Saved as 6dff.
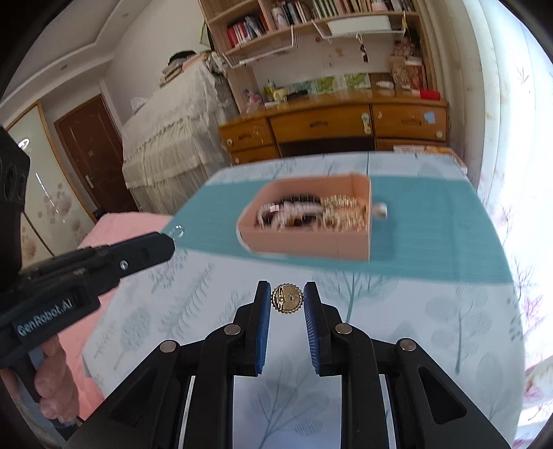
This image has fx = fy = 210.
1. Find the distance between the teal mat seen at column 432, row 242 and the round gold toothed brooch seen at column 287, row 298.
23.4 cm
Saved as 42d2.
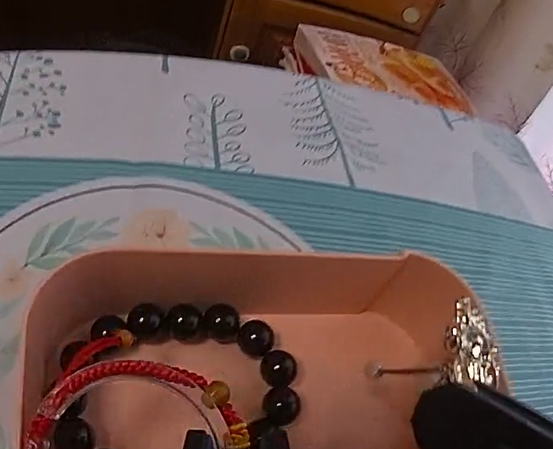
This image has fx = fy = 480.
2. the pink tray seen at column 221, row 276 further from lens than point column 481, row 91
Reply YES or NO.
NO
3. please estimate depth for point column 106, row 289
17.1 cm
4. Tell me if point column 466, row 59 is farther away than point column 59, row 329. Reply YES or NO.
YES
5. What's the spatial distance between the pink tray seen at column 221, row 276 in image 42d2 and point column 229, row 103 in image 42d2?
16.2 cm
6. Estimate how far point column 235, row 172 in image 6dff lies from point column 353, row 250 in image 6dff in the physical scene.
43.3 cm
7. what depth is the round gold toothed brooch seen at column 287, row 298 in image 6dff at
12.3 cm
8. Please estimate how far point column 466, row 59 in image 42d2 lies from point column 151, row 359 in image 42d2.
88.3 cm
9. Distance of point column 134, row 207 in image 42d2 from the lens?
22.7 cm
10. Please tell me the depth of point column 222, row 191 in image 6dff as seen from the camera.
49.1 cm
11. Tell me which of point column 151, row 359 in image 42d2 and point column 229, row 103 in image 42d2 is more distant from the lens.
point column 229, row 103 in image 42d2
